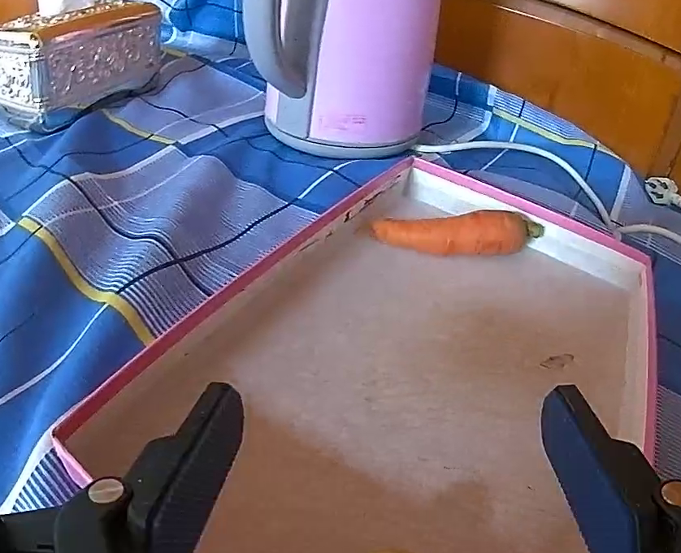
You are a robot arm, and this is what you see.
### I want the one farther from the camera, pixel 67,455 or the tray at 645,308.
That would be the tray at 645,308.

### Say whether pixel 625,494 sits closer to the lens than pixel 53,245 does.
yes

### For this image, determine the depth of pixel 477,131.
It's about 508 mm away.

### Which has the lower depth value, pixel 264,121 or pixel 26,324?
It looks like pixel 26,324 is nearer.

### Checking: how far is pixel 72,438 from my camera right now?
About 147 mm from the camera.

